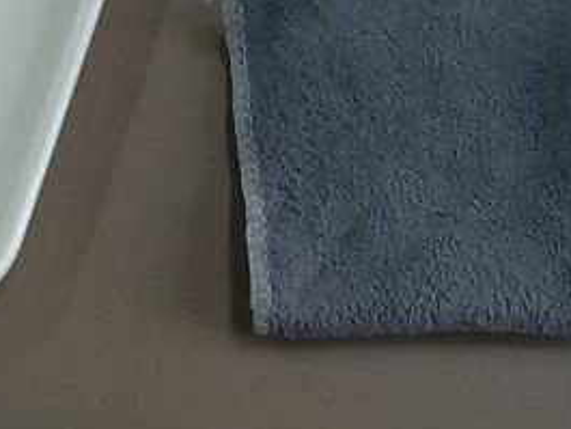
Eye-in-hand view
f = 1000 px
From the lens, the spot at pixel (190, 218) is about 306 millimeters away.
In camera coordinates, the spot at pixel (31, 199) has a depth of 293 millimeters.
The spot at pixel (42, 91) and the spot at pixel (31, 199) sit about 41 millimeters from each other.
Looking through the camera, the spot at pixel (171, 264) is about 301 millimeters away.
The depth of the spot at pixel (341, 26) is 316 millimeters.
